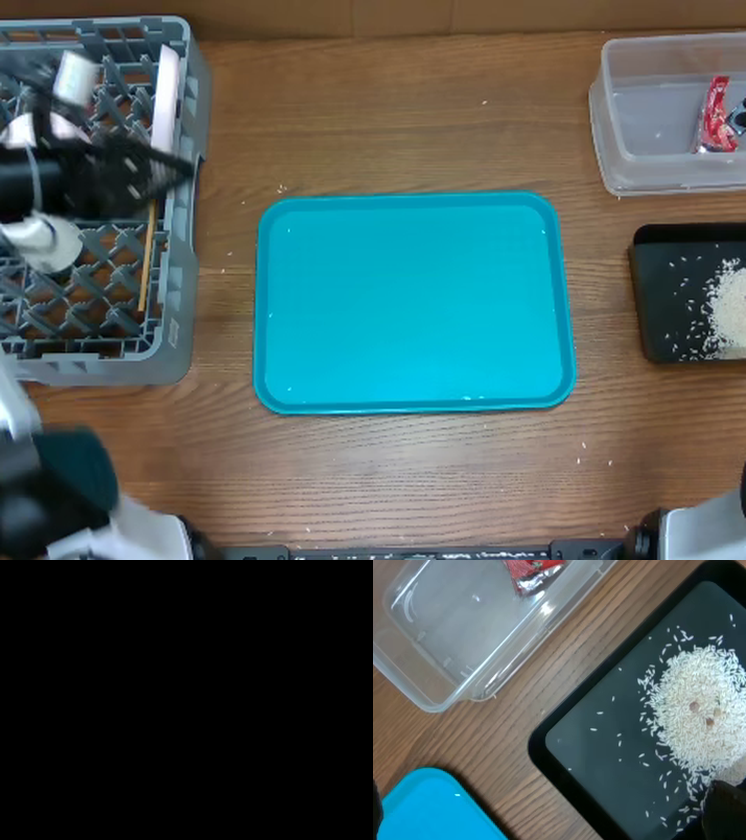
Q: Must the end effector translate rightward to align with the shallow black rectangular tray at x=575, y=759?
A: Yes.
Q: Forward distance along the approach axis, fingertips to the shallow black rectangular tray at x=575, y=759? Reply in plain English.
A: The along-axis distance from the fingertips to the shallow black rectangular tray at x=575, y=759 works out to 22.6cm.
